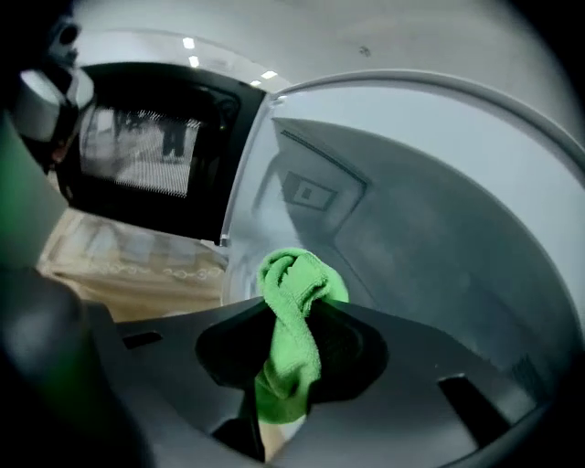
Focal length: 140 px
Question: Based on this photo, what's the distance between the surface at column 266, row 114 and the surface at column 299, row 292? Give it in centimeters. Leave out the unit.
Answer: 18.4

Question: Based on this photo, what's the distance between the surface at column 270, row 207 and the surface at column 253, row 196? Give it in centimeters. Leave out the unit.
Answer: 4.1

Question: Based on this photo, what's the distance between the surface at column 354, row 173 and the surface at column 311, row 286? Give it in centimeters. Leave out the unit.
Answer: 23.2

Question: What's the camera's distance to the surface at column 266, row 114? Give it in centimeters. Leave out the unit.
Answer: 13.0

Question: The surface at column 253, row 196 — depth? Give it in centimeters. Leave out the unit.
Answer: 19.3

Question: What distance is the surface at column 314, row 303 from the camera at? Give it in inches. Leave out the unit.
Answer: 3.3

